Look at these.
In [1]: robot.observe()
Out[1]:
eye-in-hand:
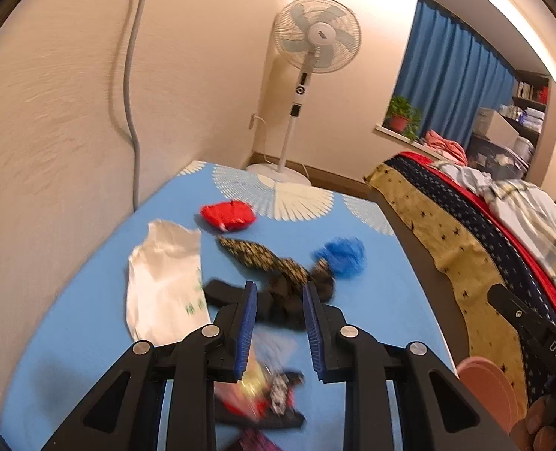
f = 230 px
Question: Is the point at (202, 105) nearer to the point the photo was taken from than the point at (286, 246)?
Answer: no

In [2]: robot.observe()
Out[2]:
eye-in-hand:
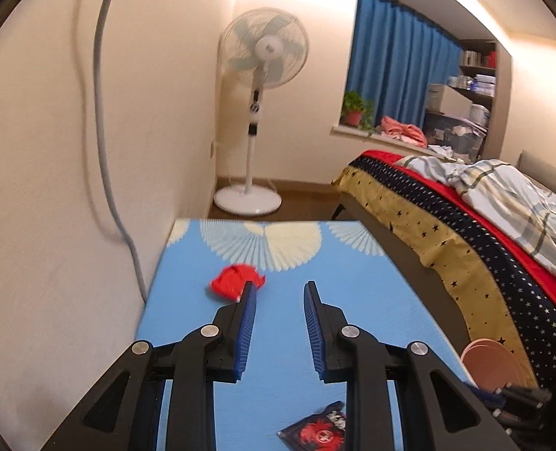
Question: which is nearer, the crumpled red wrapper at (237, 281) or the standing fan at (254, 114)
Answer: the crumpled red wrapper

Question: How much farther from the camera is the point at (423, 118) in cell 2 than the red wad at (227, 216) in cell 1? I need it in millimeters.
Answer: 1685 mm

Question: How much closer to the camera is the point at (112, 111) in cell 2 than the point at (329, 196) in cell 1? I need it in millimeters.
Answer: 336 mm

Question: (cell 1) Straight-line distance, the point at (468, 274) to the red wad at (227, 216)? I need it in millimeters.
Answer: roughly 561 mm

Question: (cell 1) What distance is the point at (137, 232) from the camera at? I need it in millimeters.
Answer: roughly 270 mm

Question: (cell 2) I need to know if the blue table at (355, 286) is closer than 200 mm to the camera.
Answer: no

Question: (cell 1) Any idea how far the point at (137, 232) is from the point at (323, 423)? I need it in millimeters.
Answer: roughly 306 mm

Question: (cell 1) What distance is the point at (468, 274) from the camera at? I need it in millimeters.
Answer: roughly 415 mm

